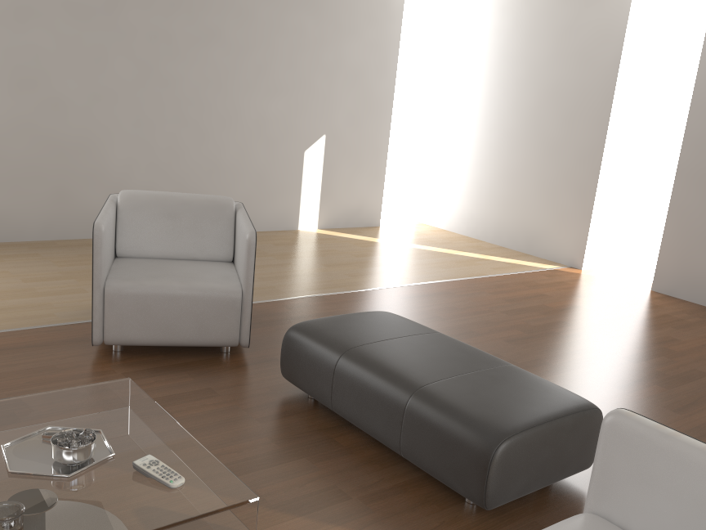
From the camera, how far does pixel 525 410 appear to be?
255 cm

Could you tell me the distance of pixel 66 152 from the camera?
5.66m

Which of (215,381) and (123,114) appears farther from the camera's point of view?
(123,114)

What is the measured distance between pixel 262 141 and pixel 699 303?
4010 mm

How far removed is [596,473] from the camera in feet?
6.12

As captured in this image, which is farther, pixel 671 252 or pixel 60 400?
pixel 671 252

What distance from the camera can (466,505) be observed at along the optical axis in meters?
2.54

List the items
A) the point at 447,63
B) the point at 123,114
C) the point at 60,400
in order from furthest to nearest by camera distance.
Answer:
the point at 447,63 > the point at 123,114 > the point at 60,400

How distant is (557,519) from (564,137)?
488 centimetres

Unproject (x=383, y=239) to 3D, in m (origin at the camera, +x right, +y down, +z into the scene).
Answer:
(0.30, -0.25, 7.15)

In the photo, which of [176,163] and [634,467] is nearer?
[634,467]

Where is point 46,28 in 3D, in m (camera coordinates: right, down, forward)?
(-2.22, -1.71, 5.37)

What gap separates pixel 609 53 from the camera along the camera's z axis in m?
6.32

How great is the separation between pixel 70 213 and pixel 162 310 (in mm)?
2680

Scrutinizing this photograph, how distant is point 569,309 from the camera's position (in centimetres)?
526

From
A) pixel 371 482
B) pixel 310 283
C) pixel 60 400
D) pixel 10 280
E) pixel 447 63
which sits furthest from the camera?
pixel 447 63

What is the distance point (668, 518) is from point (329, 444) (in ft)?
4.79

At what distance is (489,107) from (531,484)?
550cm

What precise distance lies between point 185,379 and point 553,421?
1.71 meters

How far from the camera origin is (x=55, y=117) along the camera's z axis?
555 cm

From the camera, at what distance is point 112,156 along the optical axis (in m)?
5.88

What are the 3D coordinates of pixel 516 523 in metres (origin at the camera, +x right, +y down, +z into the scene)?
(0.56, 0.89, 2.46)

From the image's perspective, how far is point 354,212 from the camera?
7.55 m
